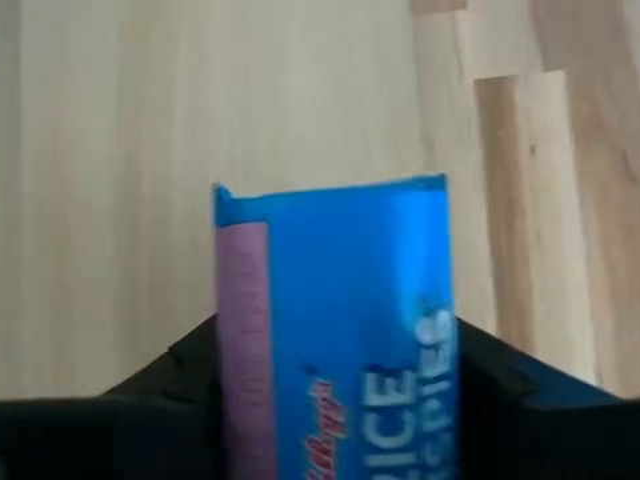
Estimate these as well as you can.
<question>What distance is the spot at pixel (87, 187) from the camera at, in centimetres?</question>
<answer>Roughly 21.0 cm</answer>
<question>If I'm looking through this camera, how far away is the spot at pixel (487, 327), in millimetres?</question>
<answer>Roughly 225 mm</answer>
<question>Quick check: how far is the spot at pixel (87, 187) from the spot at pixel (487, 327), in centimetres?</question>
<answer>Roughly 21.5 cm</answer>
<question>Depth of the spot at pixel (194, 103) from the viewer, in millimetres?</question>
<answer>Roughly 207 mm</answer>
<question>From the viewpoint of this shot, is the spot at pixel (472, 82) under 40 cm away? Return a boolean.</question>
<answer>True</answer>
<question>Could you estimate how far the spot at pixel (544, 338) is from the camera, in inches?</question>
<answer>Roughly 8.7 in</answer>
